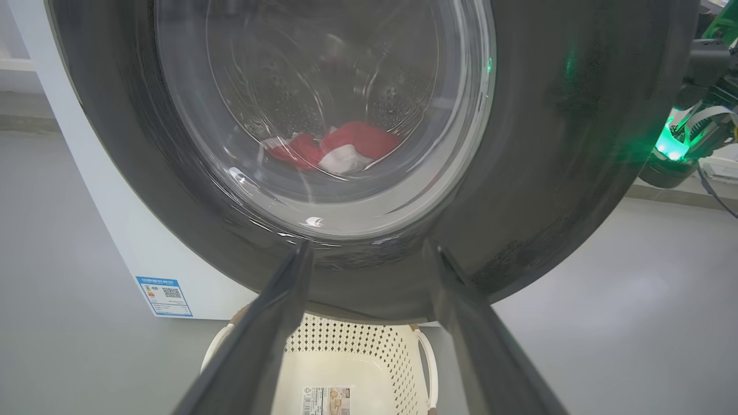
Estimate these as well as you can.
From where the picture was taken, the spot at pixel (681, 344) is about 69.0 cm away.
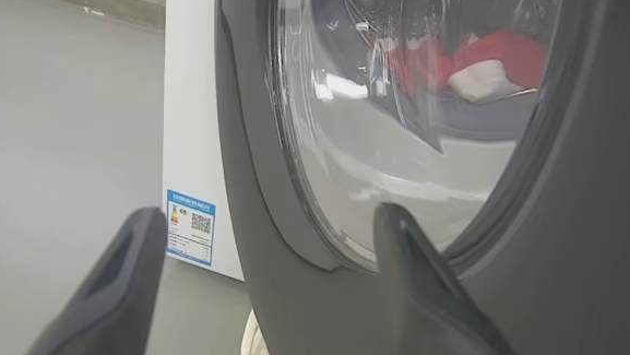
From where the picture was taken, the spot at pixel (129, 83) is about 118.9 cm away.
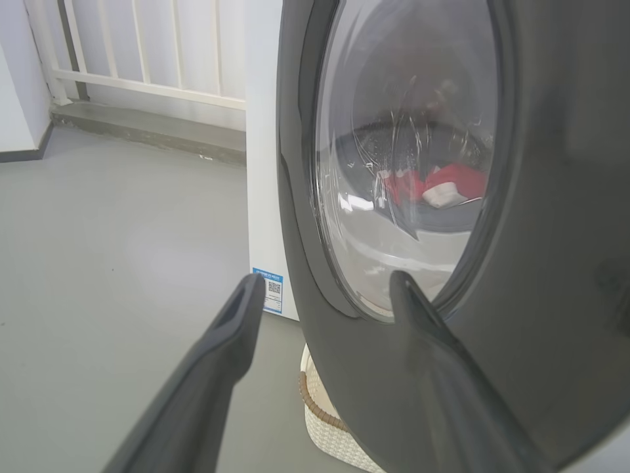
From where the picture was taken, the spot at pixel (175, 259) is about 91.5 cm away.
